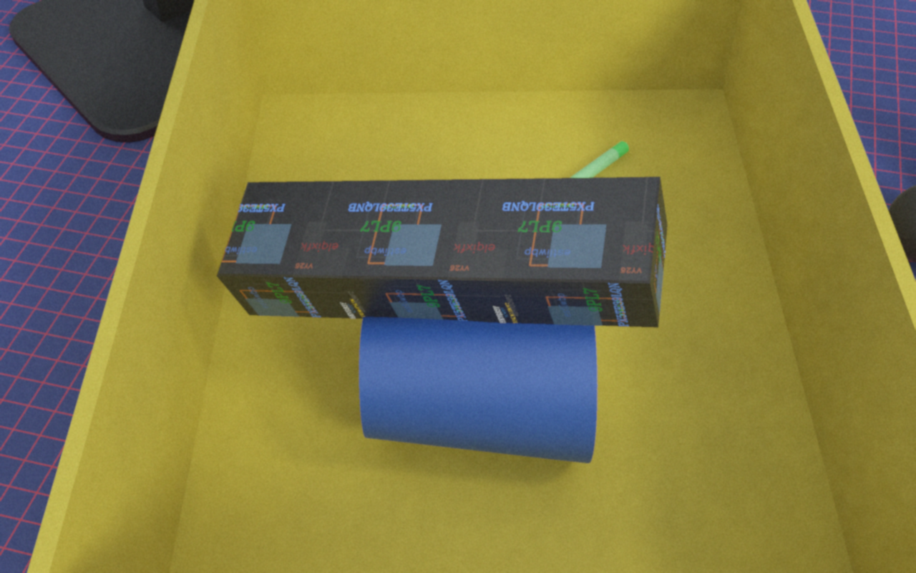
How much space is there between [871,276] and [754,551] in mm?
126

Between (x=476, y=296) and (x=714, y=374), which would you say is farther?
(x=714, y=374)

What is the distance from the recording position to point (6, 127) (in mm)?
645

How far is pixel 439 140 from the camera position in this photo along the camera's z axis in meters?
0.63

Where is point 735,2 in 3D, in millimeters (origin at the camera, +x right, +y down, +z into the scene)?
(160, -164, 608)

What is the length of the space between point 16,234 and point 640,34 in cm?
37.5

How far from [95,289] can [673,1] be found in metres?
0.36

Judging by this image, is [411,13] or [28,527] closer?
[28,527]

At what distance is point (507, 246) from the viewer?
16.26 inches

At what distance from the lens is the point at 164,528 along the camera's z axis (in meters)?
0.44

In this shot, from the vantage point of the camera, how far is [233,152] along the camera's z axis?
0.57 m

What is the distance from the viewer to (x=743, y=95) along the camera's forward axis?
605 mm

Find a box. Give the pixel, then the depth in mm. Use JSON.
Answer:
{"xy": [452, 250], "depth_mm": 419}

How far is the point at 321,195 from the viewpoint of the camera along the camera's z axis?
1.481 feet

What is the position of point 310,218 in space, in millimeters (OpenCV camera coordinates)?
(-62, -29, 446)

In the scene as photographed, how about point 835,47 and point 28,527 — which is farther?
point 835,47

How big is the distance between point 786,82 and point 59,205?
1.316 feet

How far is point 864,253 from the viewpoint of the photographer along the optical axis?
0.42m
